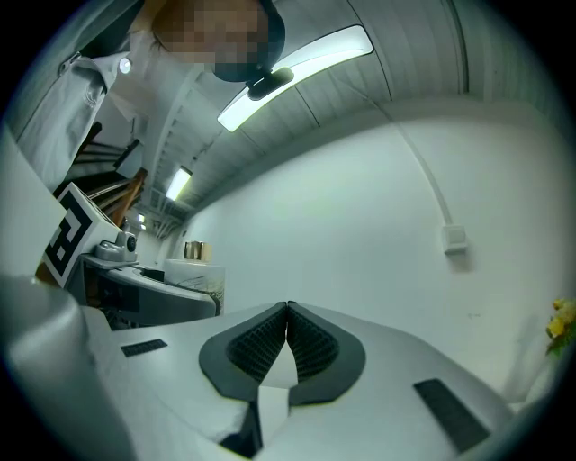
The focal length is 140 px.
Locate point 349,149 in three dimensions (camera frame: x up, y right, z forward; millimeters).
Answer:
(503, 370, 728)

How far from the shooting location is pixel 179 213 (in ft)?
9.289

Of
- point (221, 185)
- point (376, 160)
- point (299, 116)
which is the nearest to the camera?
point (376, 160)

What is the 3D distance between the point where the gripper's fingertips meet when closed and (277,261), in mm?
613

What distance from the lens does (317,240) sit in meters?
0.619

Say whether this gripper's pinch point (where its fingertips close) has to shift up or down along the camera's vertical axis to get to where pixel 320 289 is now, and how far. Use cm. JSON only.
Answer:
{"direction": "down", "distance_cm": 17.9}

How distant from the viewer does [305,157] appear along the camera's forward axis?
952 millimetres

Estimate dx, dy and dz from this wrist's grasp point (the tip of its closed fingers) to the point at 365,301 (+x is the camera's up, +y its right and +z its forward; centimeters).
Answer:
(-18.6, 27.0, 29.9)

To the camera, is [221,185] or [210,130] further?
[221,185]

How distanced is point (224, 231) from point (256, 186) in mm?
523

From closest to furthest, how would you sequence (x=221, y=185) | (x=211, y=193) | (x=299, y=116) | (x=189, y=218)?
(x=299, y=116)
(x=221, y=185)
(x=211, y=193)
(x=189, y=218)

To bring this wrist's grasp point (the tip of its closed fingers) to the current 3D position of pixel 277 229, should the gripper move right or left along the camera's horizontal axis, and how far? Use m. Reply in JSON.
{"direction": "left", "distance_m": 0.063}

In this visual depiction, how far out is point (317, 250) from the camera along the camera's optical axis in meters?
0.600

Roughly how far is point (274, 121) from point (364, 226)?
1257 mm

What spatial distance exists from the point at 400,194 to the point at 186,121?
198.5 cm

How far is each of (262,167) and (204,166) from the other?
3.330 ft

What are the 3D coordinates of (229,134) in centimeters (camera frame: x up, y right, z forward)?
(105.1, -65.2, 122.9)

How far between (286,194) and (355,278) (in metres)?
0.663

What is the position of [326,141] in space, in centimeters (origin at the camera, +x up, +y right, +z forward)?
(66.7, 27.3, 89.1)

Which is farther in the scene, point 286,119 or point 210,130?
point 210,130

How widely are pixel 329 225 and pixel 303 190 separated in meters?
0.315

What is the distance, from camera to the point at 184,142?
1296mm

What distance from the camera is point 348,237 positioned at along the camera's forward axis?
0.538 meters

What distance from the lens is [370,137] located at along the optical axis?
2.200ft

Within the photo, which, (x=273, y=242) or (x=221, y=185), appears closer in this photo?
(x=273, y=242)

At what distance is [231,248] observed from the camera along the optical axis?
1.029 metres

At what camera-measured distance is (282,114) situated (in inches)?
40.40
